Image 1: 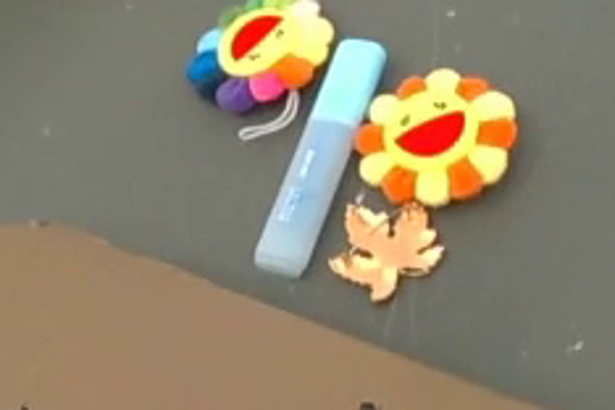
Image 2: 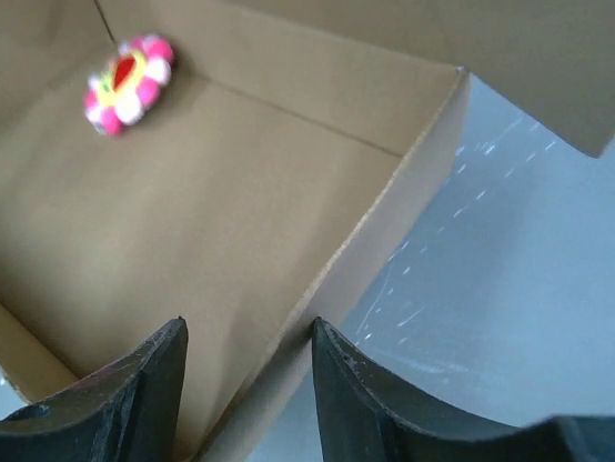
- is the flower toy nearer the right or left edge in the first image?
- Right
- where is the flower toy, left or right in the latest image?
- Left
